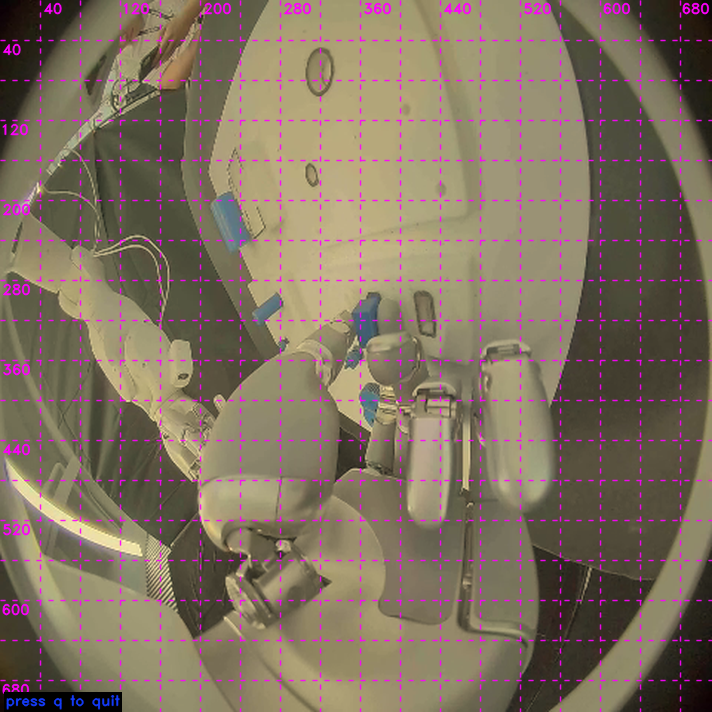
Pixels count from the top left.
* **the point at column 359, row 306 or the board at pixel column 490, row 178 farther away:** The point at column 359, row 306.
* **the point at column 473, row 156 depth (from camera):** 5.5 cm.
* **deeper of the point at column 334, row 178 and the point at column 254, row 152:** The point at column 254, row 152.
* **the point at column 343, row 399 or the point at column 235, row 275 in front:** The point at column 343, row 399.
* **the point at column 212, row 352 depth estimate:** 95.5 cm.
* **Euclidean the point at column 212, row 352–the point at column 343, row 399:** 102.8 cm.
